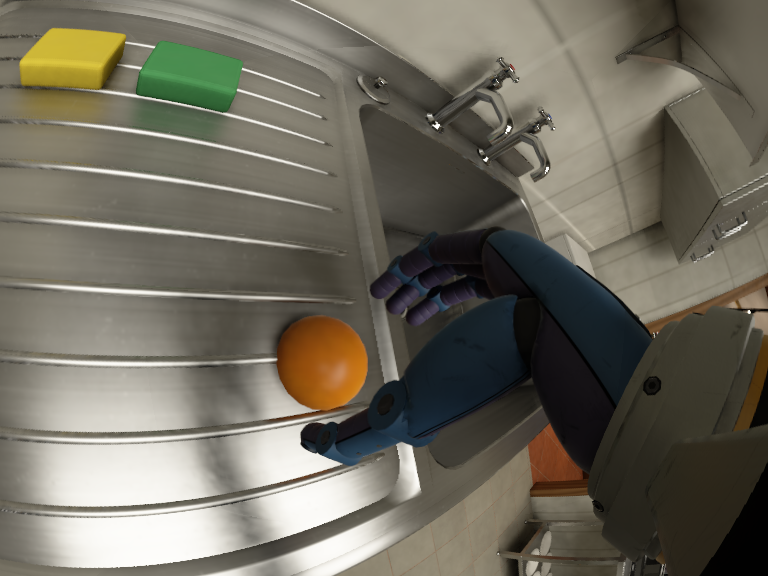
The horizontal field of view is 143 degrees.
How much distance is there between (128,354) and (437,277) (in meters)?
0.205

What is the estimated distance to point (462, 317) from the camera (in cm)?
9.3

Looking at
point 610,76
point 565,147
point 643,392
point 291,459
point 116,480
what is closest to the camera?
point 643,392

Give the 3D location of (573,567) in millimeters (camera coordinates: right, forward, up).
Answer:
(1572, 1437, -2318)

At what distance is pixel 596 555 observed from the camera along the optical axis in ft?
4.389

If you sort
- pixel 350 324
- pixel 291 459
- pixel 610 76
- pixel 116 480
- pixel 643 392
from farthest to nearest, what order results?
pixel 610 76 > pixel 350 324 > pixel 291 459 > pixel 116 480 > pixel 643 392

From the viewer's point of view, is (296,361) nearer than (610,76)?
Yes

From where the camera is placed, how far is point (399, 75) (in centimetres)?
43.5

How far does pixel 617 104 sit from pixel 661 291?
1551mm

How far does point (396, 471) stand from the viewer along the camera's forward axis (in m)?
0.231

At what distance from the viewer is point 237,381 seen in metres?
0.178

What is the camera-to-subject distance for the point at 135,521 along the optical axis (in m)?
0.098

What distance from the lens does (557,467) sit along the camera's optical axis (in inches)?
92.63

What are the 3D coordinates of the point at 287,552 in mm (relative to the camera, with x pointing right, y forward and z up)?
(-64, 144, -176)

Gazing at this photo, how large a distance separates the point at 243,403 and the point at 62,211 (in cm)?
18.5

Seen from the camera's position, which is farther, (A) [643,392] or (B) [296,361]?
(B) [296,361]

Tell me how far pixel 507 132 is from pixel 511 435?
0.437m

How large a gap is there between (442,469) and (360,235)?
24.2 centimetres

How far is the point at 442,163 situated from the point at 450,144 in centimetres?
4.5

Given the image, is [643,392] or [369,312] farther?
[369,312]

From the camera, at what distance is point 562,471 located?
2.414 meters

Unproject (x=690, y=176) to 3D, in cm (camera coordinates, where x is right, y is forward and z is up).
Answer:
(92.1, 55.0, 33.5)

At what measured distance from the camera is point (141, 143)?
171 millimetres
